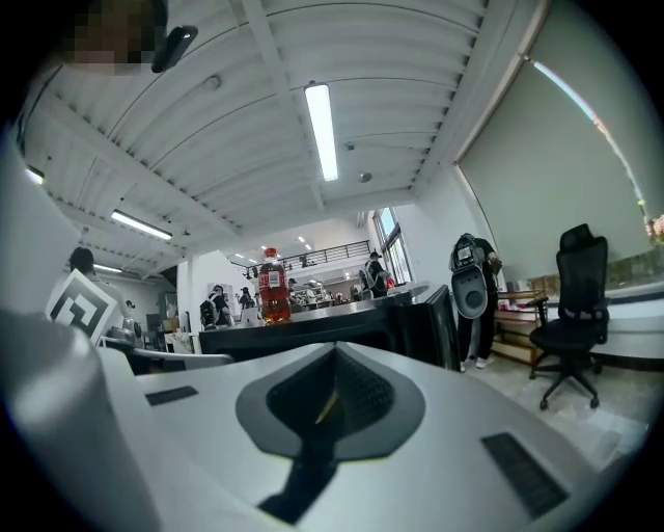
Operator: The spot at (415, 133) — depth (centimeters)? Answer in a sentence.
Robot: The camera is separated from the spot at (415, 133) by 158.0 centimeters.
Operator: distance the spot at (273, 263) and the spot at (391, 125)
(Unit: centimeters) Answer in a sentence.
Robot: The actual distance between the spot at (273, 263) and the spot at (391, 125) is close to 219.0 centimeters.
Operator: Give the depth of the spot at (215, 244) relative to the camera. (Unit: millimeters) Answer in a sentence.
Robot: From the lens, the spot at (215, 244) is about 2980 millimeters away.
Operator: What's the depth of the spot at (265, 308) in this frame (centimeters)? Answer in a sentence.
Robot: The estimated depth of the spot at (265, 308) from the camera is 29.4 centimeters.
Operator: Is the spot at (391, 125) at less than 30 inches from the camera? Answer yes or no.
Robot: No
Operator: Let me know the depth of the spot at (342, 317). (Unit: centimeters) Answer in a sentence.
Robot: In camera coordinates, the spot at (342, 317) has a depth of 22.4 centimeters.
